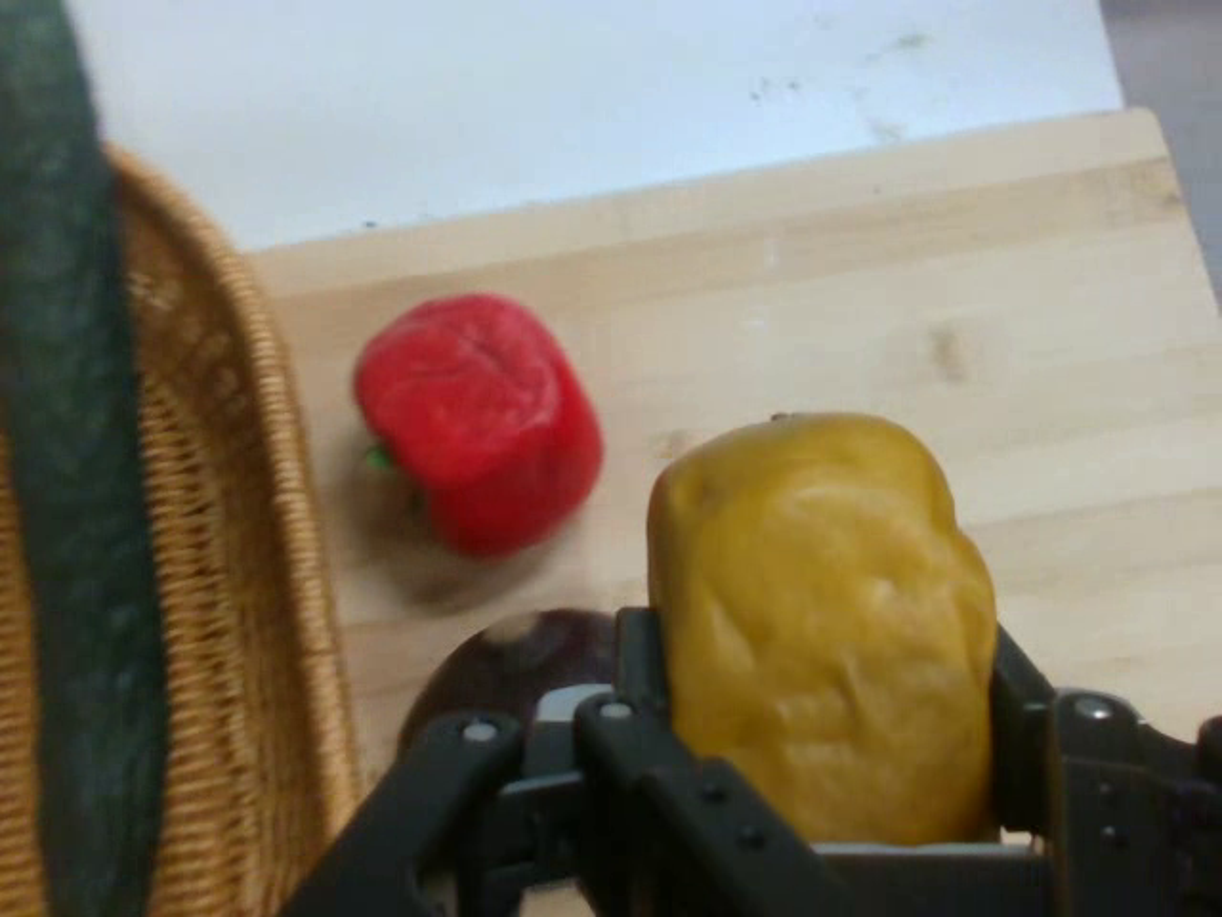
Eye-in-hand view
the red pepper located at <478, 419>, width
=> 0.056 m
distance camera the cucumber
=> 0.315 m
Work out how far the red pepper located at <478, 419> is from the onion located at <516, 671>.
=> 0.071 m
Nearer to camera: the yellow pepper located at <825, 621>, or the red pepper located at <478, 419>?
=> the yellow pepper
